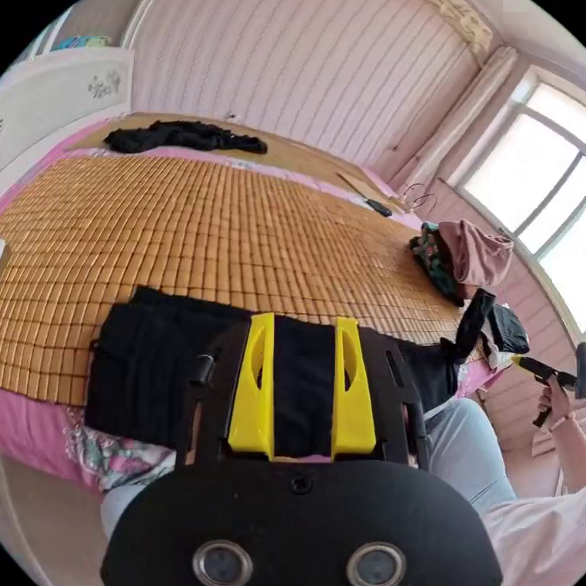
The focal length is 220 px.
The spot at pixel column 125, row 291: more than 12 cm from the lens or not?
yes
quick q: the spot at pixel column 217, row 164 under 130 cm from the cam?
yes
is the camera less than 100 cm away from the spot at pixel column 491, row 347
yes
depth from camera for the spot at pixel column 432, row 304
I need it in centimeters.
approx. 65.1 cm
